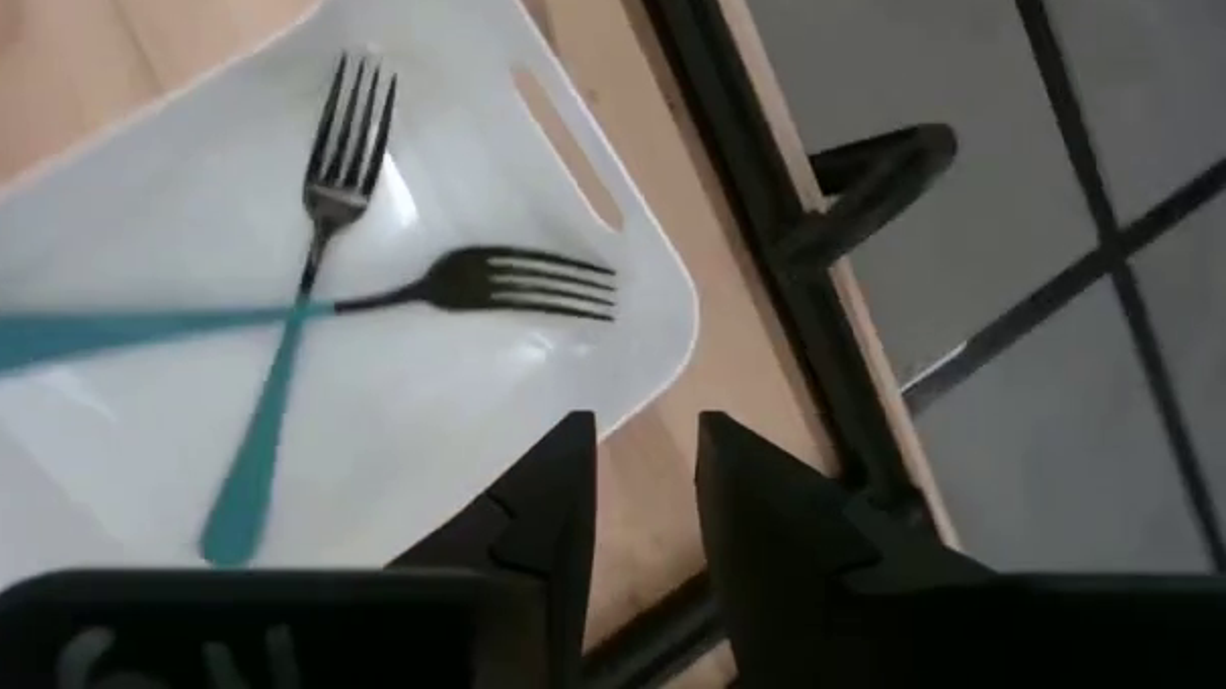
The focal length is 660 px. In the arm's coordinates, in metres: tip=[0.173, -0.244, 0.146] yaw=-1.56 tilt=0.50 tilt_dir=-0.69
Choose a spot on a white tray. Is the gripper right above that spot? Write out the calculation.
White tray: pixel (80, 446)
Spot straight below the gripper: (489, 380)
Gap right in the picture: about -0.131 m
Gap up in the picture: about -0.019 m
Picture right, in the arm's axes = (cos(yaw), sin(yaw)) = (cos(-1.56), sin(-1.56)) = (0.011, -1.000)
Picture up, in the arm's axes = (-sin(yaw), cos(yaw)) = (1.000, 0.011)
Move = gap right * picture right + gap up * picture up = -0.131 * (0.011, -1.000) + (-0.019) * (1.000, 0.011) = (-0.020, 0.131) m
Target = tip + move = (0.173, -0.244) + (-0.020, 0.131) = (0.153, -0.113) m
Distance to move = sqrt((-0.020)^2 + 0.131^2) = 0.133 m
Lined up (within 0.02 m)? 0.133 >= 0.02, so no
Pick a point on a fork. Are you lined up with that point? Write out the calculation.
Fork: pixel (345, 161)
Spot straight below the gripper: (489, 380)
Gap right in the picture: about -0.051 m
Gap up in the picture: about 0.079 m
Picture right, in the arm's axes = (cos(yaw), sin(yaw)) = (cos(-1.56), sin(-1.56)) = (0.011, -1.000)
Picture up, in the arm's axes = (-sin(yaw), cos(yaw)) = (1.000, 0.011)
Move = gap right * picture right + gap up * picture up = -0.051 * (0.011, -1.000) + 0.079 * (1.000, 0.011) = (0.078, 0.052) m
Target = tip + move = (0.173, -0.244) + (0.078, 0.052) = (0.251, -0.192) m
Distance to move = sqrt(0.078^2 + 0.052^2) = 0.094 m
Lined up (within 0.02 m)? 0.094 >= 0.02, so no
